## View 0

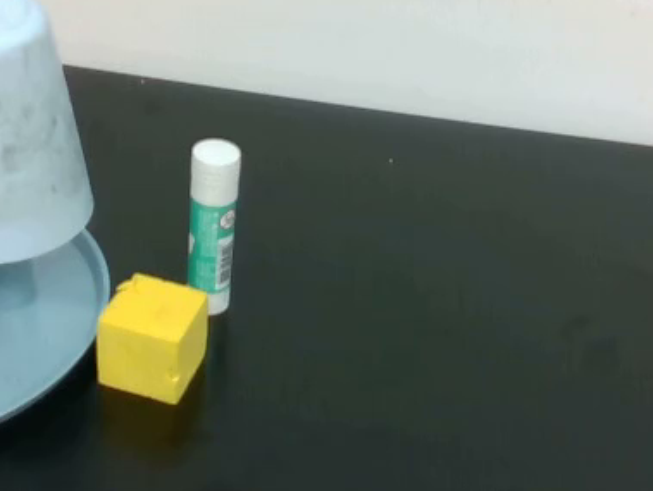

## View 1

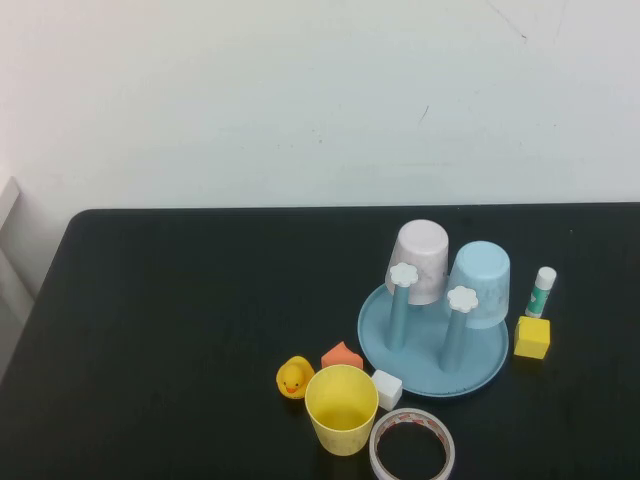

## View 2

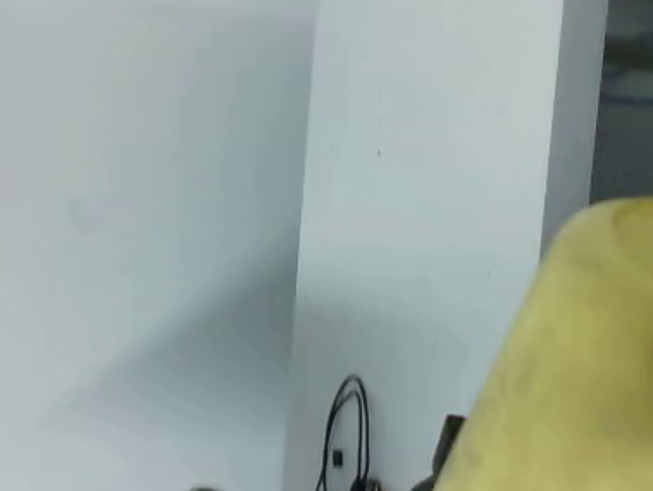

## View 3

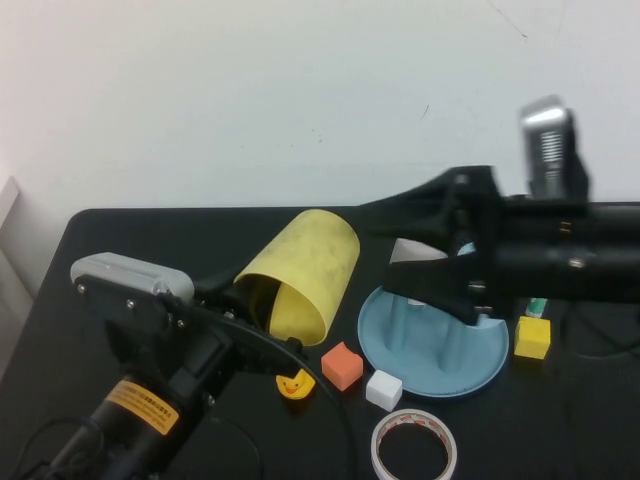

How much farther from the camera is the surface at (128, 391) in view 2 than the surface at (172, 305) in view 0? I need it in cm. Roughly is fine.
94
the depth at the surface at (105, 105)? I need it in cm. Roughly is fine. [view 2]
131
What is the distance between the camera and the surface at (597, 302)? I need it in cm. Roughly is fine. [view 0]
46
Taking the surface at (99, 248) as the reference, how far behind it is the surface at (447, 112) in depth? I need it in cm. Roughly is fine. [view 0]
15
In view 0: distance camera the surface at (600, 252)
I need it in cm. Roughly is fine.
49
